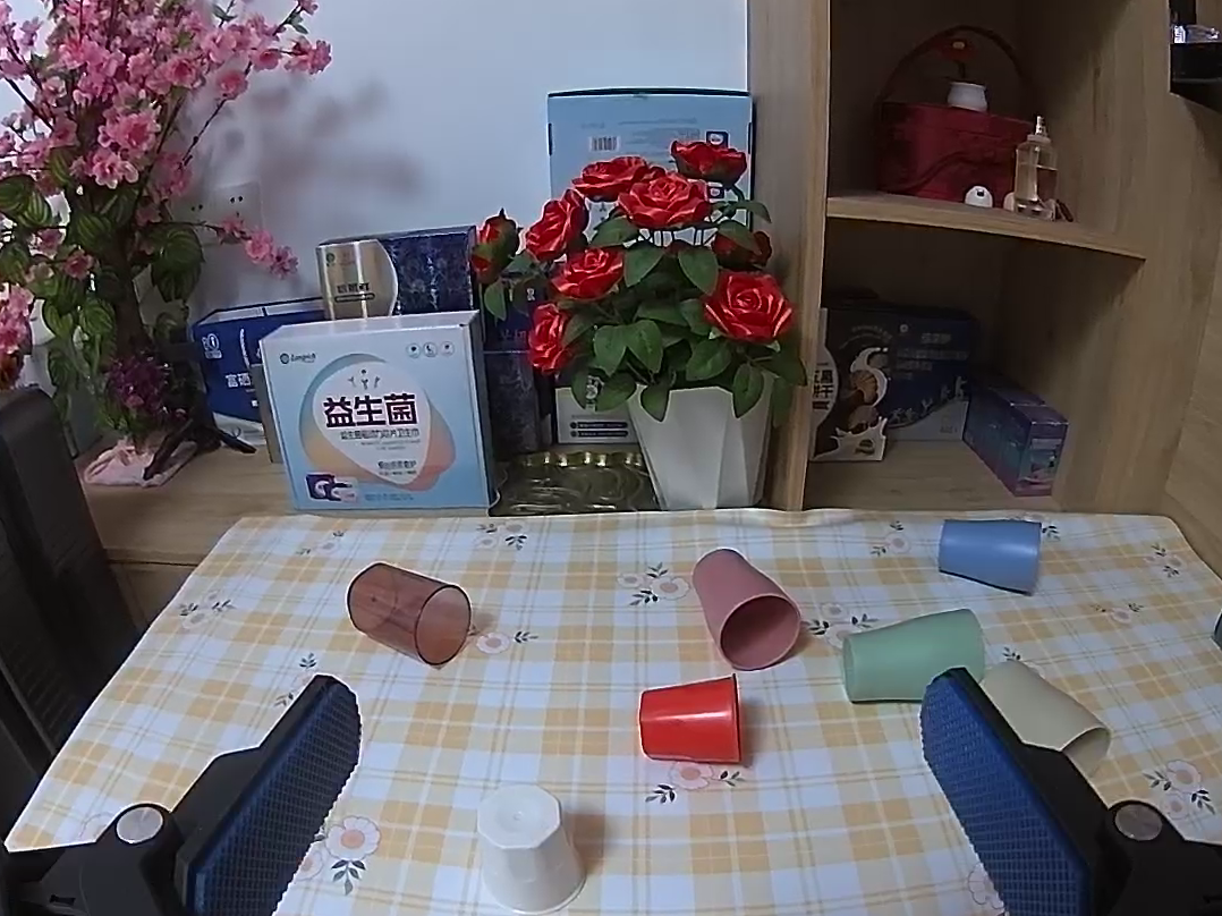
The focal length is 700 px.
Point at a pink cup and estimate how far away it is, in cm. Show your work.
Location: (756, 626)
Edge pixels: (716, 551), (776, 662)
Size in the image = sqrt((776 - 716)**2 + (662 - 551)**2) = 126 px
Physical size ~ 11.1 cm
Depth = focal length * physical size / size in the image = 700 * 11.1 / 126 = 61.7 cm
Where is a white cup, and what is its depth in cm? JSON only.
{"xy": [529, 866], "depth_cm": 34.2}
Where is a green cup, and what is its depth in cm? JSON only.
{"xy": [896, 662], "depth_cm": 49.0}
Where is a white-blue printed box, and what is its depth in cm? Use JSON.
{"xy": [379, 406], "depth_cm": 79.5}
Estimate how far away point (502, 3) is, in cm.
82.4
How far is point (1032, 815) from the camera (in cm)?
7.5
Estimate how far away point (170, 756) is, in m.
0.44
